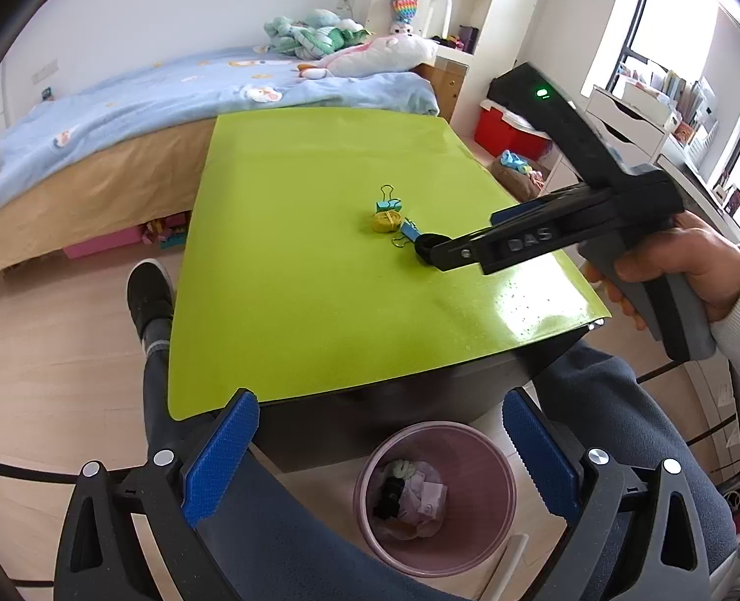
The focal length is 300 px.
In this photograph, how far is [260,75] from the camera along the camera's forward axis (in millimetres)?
701

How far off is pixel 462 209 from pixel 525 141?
61.09 inches

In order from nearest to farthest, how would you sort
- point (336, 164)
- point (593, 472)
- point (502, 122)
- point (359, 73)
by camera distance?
point (593, 472) → point (336, 164) → point (359, 73) → point (502, 122)

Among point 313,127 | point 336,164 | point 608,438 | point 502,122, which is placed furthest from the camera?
point 502,122

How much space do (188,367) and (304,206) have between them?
201mm

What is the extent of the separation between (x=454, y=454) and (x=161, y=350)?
510 mm

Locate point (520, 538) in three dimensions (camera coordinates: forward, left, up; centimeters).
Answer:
(41.1, -29.8, -47.6)

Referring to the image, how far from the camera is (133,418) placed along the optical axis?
1.496ft

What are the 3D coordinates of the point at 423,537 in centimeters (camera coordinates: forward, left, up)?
(39.7, -8.9, -40.4)

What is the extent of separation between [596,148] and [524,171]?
57.09 inches

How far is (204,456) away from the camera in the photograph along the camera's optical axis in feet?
0.22

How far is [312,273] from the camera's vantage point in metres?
0.25

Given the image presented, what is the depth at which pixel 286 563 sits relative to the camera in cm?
13.3

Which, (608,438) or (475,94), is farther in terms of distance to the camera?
(475,94)

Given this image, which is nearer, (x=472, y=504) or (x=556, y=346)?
(x=556, y=346)

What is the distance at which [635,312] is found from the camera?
0.495 feet

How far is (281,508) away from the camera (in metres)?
0.20

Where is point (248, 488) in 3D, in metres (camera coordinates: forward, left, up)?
(0.198, 0.101, -0.151)

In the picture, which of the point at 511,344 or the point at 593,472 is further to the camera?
the point at 511,344

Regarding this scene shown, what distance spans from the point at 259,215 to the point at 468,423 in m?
0.55

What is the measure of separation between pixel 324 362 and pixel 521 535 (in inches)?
23.04

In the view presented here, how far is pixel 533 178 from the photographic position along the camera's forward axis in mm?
1254

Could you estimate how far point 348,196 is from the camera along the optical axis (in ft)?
1.10
